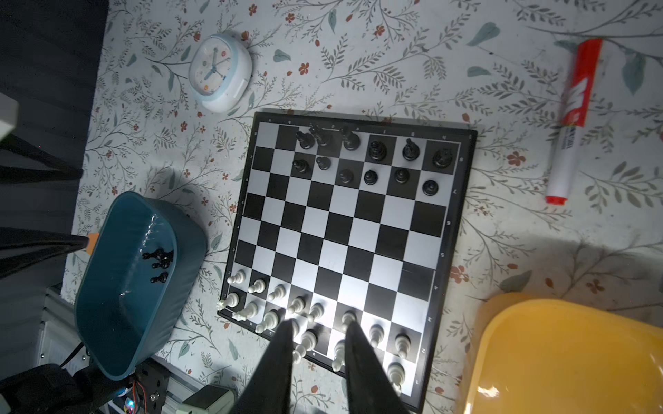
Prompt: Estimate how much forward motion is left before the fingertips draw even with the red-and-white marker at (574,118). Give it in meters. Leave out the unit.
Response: 0.159

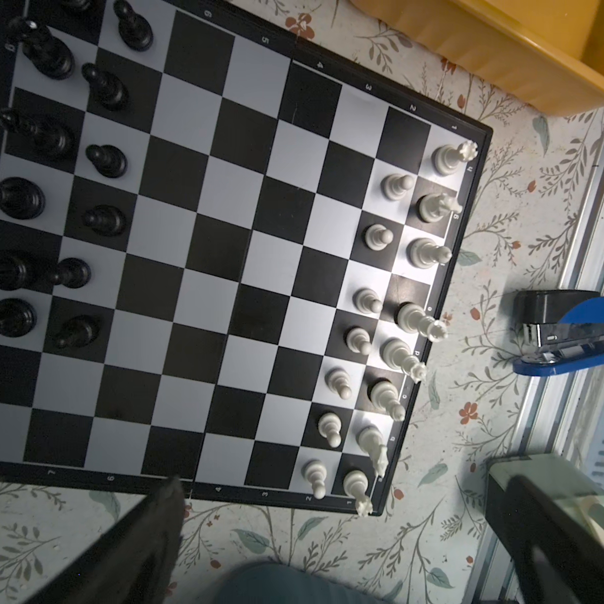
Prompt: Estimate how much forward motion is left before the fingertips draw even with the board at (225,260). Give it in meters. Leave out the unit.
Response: 0.136

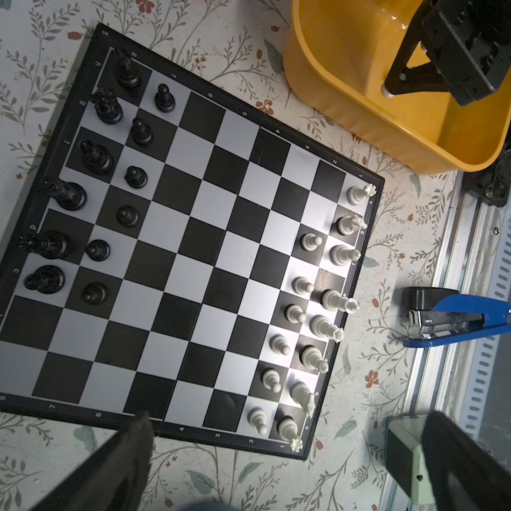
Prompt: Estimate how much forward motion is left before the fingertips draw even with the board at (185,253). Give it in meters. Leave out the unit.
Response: 0.166

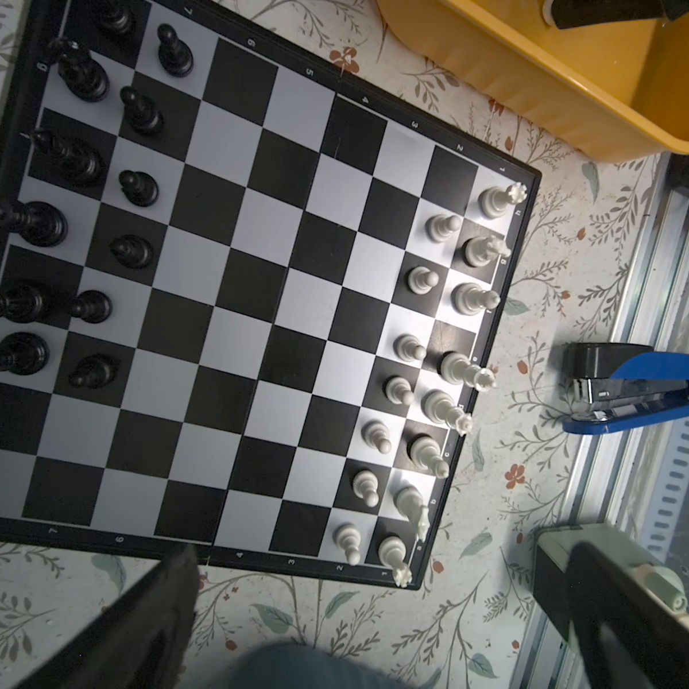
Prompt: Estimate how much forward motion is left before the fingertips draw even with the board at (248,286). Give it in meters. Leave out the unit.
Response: 0.148

